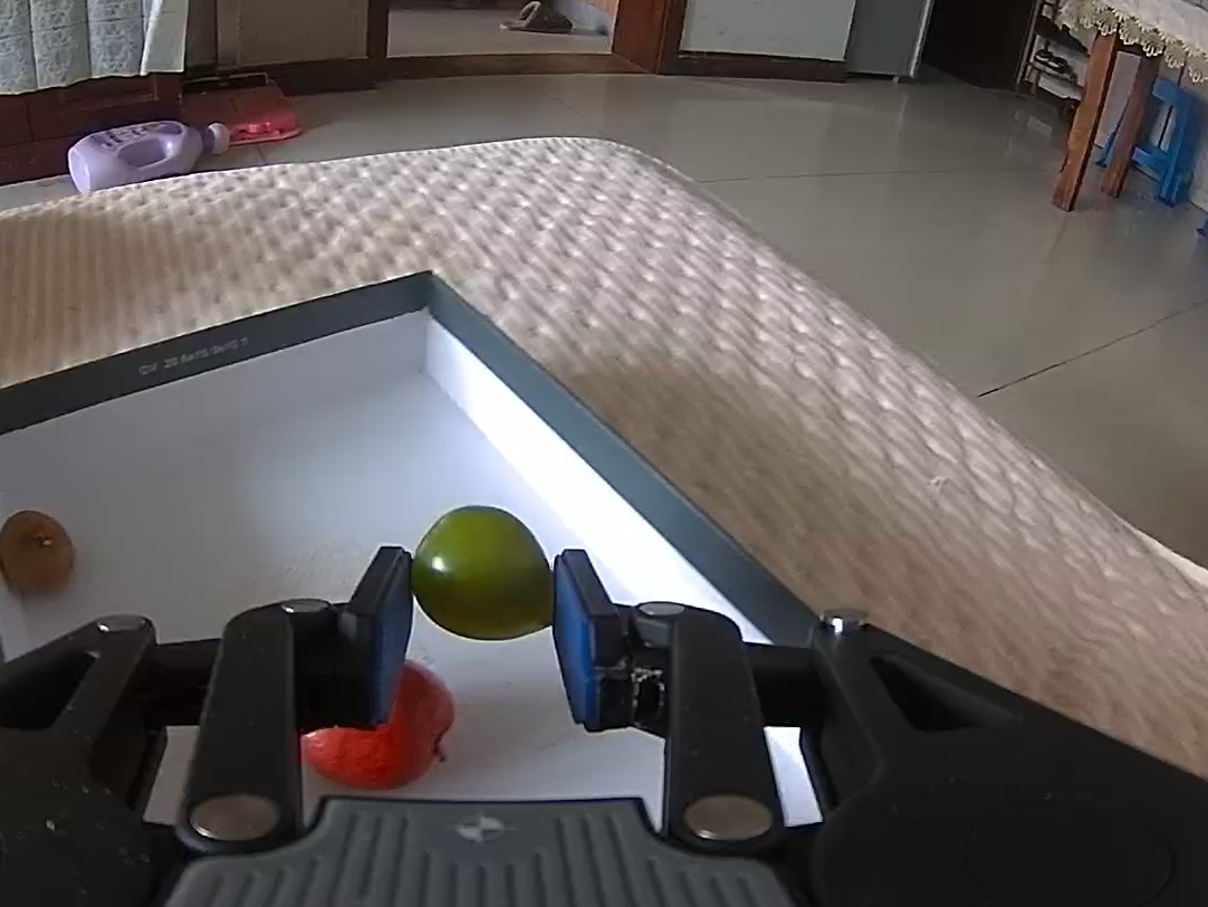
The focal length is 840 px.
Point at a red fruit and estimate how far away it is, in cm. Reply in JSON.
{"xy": [389, 755], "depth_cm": 16.7}
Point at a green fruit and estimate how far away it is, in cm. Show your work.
Position in the image: (482, 579)
Edges: (482, 506), (482, 640)
Size in pixels = 640 - 506 = 134 px
True size ≈ 2.4 cm
Depth = focal length * true size / size in pixels = 840 * 2.4 / 134 = 15.0 cm
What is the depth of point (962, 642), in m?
0.23
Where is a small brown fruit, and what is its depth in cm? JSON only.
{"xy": [36, 553], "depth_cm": 20.8}
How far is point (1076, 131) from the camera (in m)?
1.93
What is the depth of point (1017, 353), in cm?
137.7
